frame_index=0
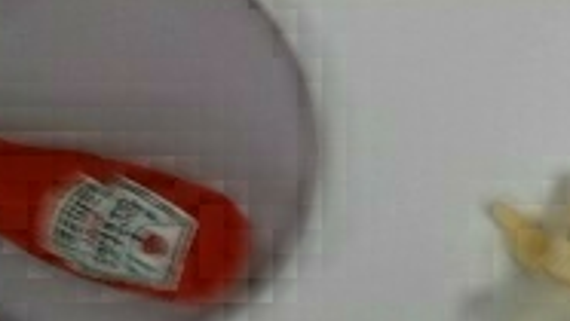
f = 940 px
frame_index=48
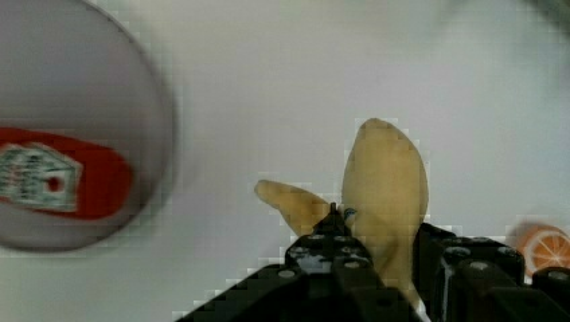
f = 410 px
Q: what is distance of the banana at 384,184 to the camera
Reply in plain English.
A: 0.158 m from the camera.
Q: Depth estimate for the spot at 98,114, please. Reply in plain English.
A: Close to 0.357 m.
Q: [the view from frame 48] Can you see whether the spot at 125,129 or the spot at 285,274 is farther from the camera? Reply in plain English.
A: The spot at 125,129 is further.
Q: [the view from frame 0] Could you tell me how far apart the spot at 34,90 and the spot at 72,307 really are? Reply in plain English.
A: I get 0.125 m.
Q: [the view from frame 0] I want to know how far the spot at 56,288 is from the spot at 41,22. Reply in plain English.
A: approx 0.151 m
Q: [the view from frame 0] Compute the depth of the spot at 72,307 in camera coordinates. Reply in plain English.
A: It's about 0.549 m away.
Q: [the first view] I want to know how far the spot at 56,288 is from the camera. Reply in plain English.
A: Looks like 0.549 m.
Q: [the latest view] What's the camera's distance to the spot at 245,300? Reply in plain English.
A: Its depth is about 0.095 m.
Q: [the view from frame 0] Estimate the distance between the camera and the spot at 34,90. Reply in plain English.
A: The depth is 0.551 m.
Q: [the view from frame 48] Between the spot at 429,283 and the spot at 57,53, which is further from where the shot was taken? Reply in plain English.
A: The spot at 57,53 lies farther out.
